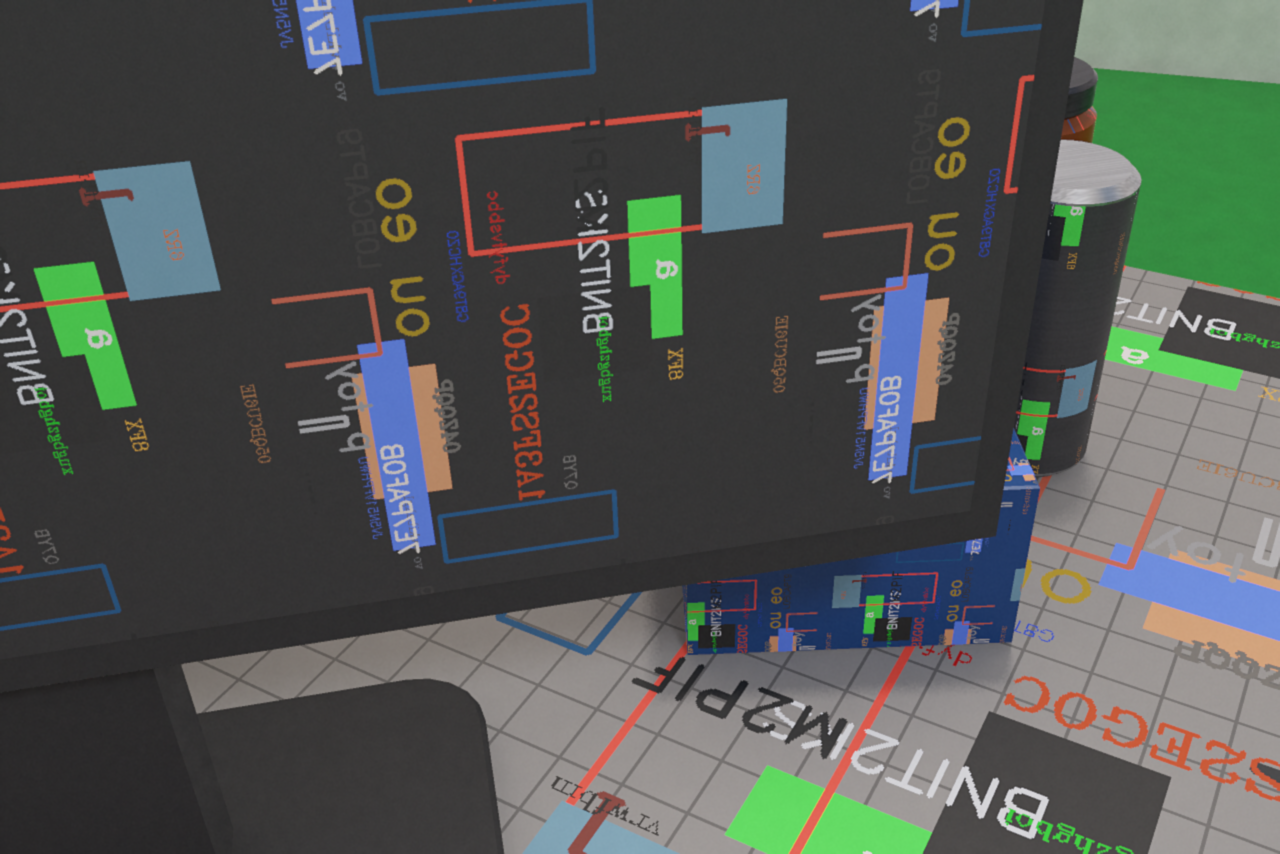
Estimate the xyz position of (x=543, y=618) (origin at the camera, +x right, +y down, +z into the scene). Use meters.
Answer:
(-0.037, 0.073, 0.509)

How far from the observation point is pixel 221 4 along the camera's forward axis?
0.810 feet

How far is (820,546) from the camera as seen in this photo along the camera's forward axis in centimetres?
35.5

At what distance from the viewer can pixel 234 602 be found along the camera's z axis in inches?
12.84

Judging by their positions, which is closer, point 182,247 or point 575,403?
point 182,247

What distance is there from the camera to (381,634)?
1.656ft

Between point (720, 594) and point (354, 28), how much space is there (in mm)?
270

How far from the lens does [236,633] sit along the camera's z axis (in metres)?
0.332

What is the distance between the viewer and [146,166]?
261 mm

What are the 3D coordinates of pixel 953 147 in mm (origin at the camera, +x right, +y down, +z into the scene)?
(69, -61, 294)

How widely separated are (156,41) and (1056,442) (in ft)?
1.352

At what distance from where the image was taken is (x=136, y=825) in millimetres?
377

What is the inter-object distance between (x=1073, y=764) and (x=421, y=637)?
0.236 m

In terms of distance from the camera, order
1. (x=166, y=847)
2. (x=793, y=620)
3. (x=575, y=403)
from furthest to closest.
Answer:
(x=793, y=620)
(x=166, y=847)
(x=575, y=403)

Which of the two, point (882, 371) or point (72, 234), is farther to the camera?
point (882, 371)

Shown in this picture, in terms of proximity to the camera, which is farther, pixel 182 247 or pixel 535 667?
pixel 535 667

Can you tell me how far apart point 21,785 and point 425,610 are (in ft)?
0.406

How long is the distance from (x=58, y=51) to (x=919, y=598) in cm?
33.6

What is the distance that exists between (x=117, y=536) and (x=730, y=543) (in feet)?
0.489

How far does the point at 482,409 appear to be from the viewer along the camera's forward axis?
1.012ft

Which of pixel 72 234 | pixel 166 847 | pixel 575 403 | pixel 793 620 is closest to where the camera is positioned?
pixel 72 234

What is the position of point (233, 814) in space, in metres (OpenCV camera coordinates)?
(-0.129, 0.123, 0.426)

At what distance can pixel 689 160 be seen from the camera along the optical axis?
0.283m
